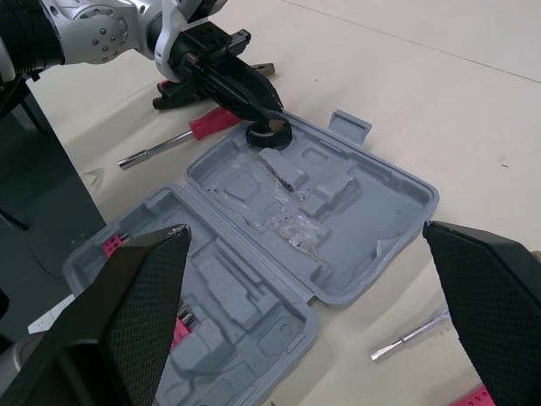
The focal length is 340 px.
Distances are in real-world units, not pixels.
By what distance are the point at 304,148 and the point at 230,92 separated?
0.281 feet

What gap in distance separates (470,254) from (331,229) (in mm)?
192

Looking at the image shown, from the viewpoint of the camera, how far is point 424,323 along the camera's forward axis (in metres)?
0.220

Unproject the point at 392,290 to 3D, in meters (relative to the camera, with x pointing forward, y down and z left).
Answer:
(0.237, 0.061, -0.085)

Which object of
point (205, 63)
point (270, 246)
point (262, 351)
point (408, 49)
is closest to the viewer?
point (262, 351)

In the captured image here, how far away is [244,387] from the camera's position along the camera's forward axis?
0.709 ft

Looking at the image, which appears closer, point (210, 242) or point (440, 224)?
point (440, 224)

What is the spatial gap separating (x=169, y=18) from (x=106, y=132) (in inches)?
8.03

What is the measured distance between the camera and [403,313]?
227 mm

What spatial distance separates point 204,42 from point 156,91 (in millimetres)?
191

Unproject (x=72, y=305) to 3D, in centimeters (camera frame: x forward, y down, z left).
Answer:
(6.2, 1.9, 3.6)

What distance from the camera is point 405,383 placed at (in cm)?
20.4

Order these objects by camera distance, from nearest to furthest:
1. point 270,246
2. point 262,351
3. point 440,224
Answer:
point 440,224, point 262,351, point 270,246

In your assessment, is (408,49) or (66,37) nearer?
(66,37)

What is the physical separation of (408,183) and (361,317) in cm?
11.0

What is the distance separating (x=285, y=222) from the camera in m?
0.283

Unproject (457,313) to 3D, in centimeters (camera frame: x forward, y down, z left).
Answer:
(8.5, 2.8, -4.7)

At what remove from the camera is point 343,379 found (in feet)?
0.700

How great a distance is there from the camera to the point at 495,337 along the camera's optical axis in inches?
2.75

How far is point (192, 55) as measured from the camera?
0.308 metres

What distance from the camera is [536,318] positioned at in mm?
60

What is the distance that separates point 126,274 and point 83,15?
30.7cm

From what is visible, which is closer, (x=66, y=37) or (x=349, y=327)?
(x=349, y=327)
